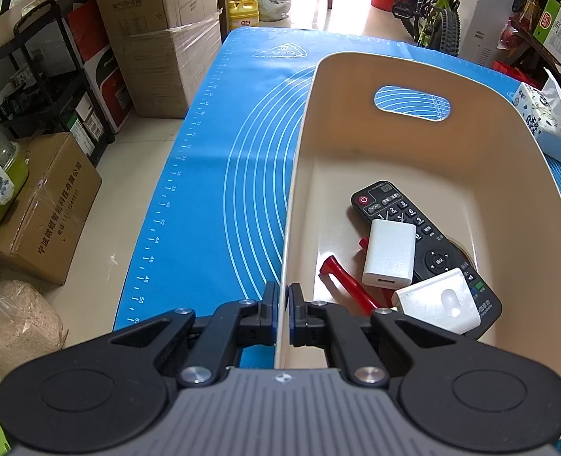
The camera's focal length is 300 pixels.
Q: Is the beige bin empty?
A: No, it has items inside
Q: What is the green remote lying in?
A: The remote is actually black, and it's lying in a beige bin.
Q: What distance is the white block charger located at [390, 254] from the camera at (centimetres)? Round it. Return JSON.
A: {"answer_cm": 20}
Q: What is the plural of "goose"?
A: Geese
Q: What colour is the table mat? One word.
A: Blue
